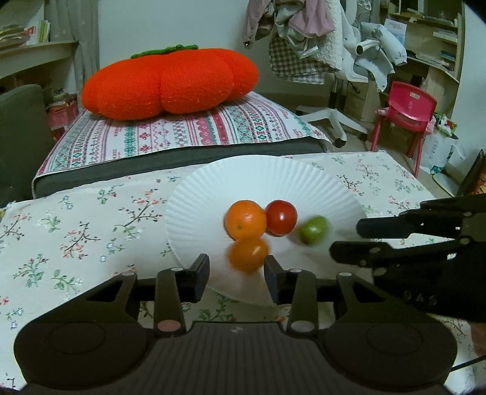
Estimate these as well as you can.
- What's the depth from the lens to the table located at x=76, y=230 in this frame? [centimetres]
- I'd estimate 22.8 centimetres.
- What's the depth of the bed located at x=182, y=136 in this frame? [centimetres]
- I'd estimate 33.2 centimetres.
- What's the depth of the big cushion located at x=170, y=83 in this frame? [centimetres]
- I'd estimate 29.2 centimetres.
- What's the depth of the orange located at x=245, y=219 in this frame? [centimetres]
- I'd estimate 21.7 centimetres.
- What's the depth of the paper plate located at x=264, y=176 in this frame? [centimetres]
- I'd estimate 29.2 centimetres.
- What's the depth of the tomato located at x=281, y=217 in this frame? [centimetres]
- I'd estimate 23.0 centimetres.
